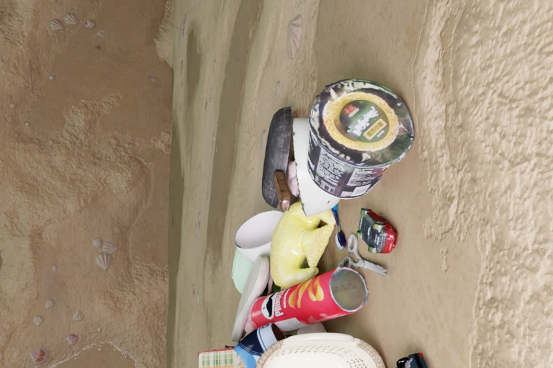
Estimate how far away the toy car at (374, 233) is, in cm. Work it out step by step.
Edges: (372, 209), (372, 253)
True span across the view ≈ 5.8 cm
Apparent span = 253 - 209 = 44 px
Focal length ≈ 610 px
Distance from the camera = focal length * true span / apparent span = 610 * 5.8 / 44 = 80.4 cm
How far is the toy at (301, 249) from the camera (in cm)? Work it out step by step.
Edges: (302, 205), (273, 283)
True span across the view ≈ 14.2 cm
Apparent span = sqrt((302 - 273)^2 + (283 - 205)^2) = 83 px
Distance from the camera = focal length * true span / apparent span = 610 * 14.2 / 83 = 104.4 cm
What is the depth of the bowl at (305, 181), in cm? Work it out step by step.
Edges: (293, 118), (329, 210)
True span across the view ≈ 15.1 cm
Apparent span = sqrt((329 - 293)^2 + (210 - 118)^2) = 99 px
Distance from the camera = focal length * true span / apparent span = 610 * 15.1 / 99 = 93.0 cm
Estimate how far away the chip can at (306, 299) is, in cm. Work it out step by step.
Edges: (245, 327), (366, 287)
True span across the view ≈ 20.0 cm
Apparent span = sqrt((366 - 245)^2 + (327 - 287)^2) = 127 px
Distance from the camera = focal length * true span / apparent span = 610 * 20.0 / 127 = 96.1 cm
